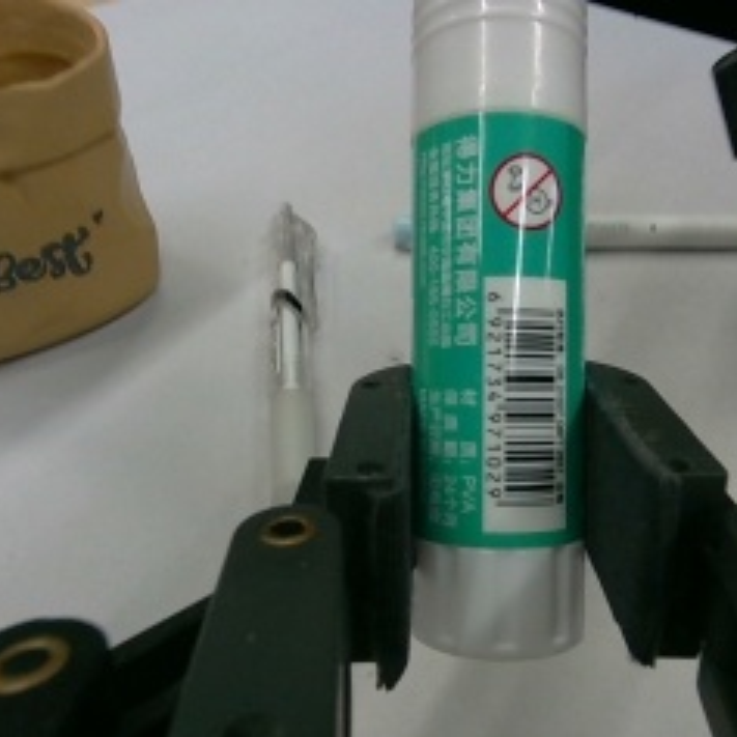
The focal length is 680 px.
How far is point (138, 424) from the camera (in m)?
0.19
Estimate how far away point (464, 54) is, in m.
0.08
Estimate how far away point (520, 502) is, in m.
0.08
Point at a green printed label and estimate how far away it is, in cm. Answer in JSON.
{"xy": [499, 160], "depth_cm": 8.0}
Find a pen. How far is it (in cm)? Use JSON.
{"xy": [716, 231], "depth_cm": 26.3}
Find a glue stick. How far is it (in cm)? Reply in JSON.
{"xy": [495, 48], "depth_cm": 8.0}
